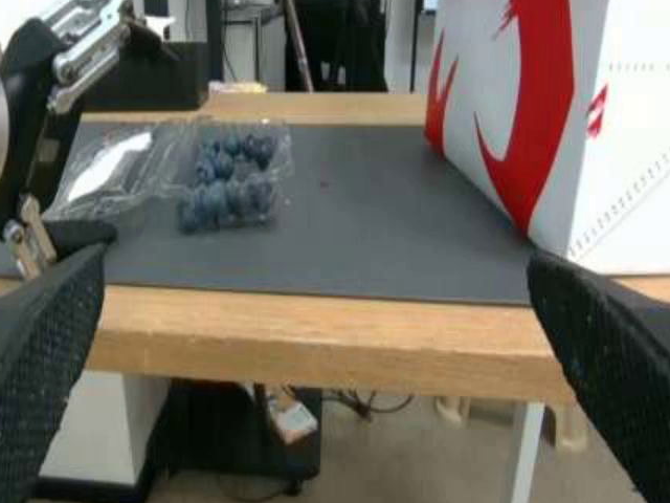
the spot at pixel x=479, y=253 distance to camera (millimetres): 356
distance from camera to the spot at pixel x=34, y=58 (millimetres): 253
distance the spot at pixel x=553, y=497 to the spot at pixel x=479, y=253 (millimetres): 1131
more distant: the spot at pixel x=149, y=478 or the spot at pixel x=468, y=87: spot at pixel x=149, y=478
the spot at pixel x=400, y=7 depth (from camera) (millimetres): 2707
